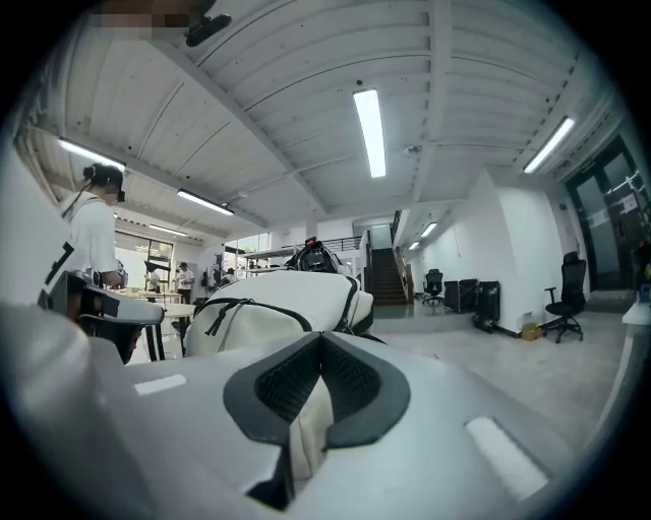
The picture puts pixel (289,126) at a depth of 1.49 metres.
The picture puts pixel (243,218) at a depth of 3.47 metres.
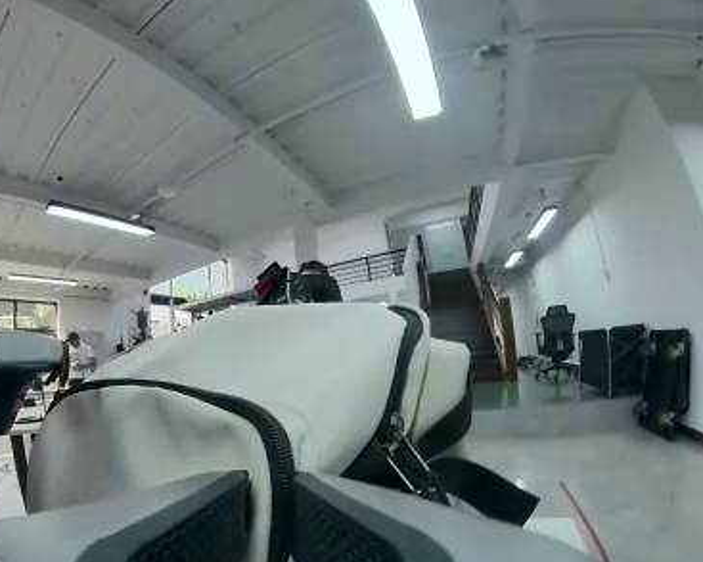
The picture puts pixel (385,98) at a depth of 2.24 metres.
The picture puts pixel (349,119) at a depth of 2.43 metres.
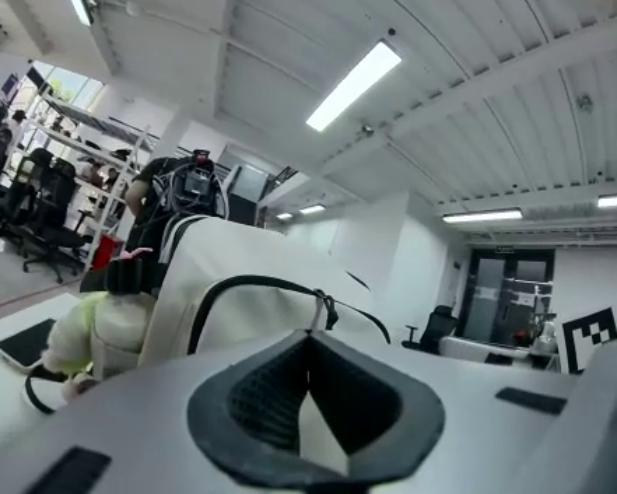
The picture puts pixel (370,287) at a depth of 3.44 metres.
The picture puts pixel (211,90) at a depth of 2.10 metres.
